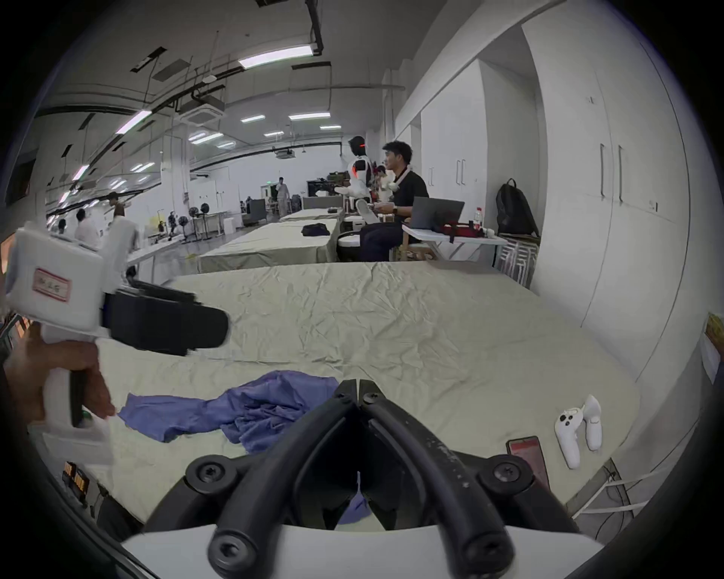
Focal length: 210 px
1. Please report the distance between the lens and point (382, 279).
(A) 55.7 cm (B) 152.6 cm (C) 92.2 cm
C
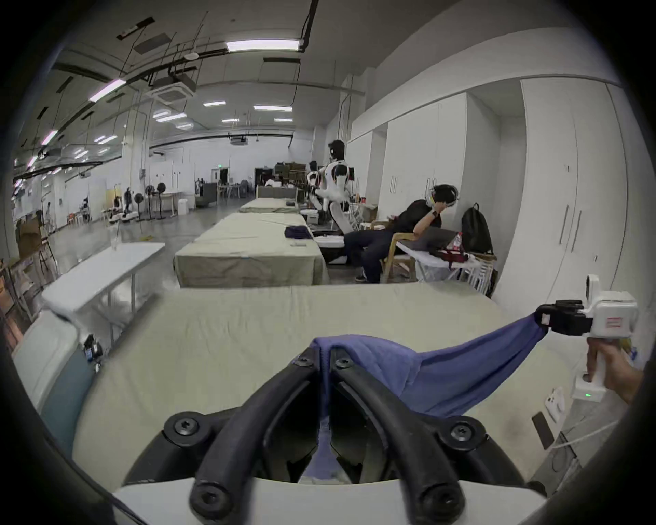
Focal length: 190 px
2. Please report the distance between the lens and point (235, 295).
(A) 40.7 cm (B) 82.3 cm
B
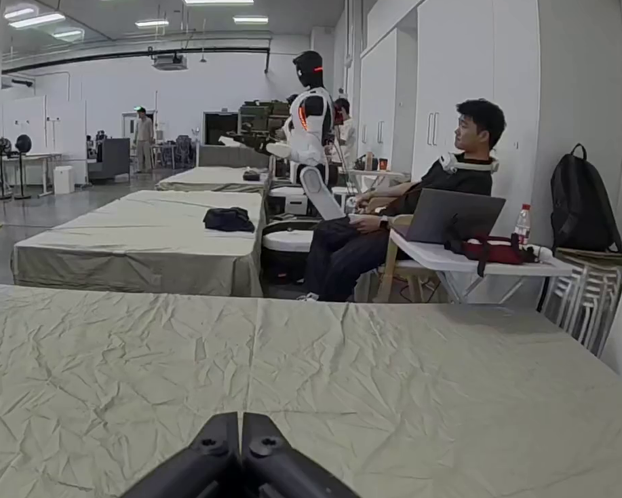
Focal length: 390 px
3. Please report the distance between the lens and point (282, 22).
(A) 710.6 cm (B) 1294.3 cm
A
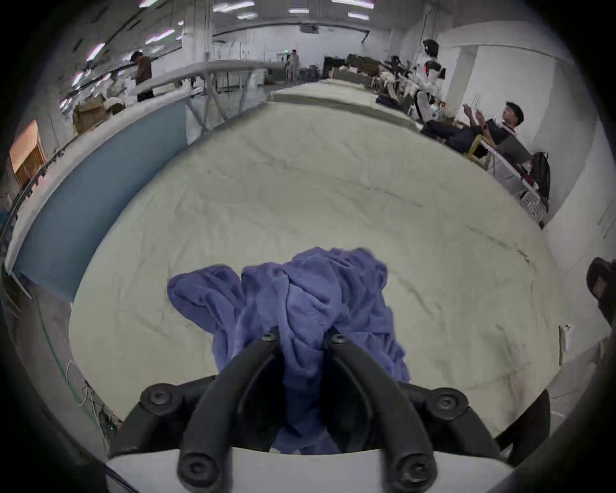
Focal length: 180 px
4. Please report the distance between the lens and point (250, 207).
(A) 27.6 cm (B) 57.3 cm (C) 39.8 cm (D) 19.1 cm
A
